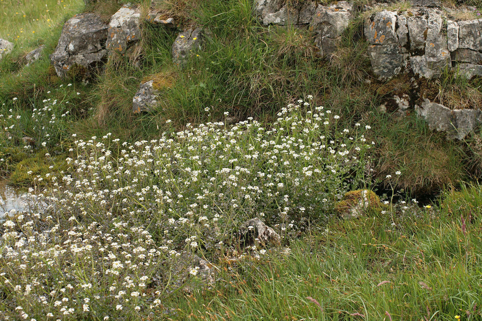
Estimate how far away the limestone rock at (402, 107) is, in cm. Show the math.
Opposite edges: (398, 95), (397, 120)
Physical size ≈ 37.1 cm
Size in the image = √((398 − 397)² + (120 − 95)²) = 25 px
Focal length ≈ 390 px
Distance from the camera = focal length × physical size / size in the image = 390 × 37.1 / 25 = 578.8 cm
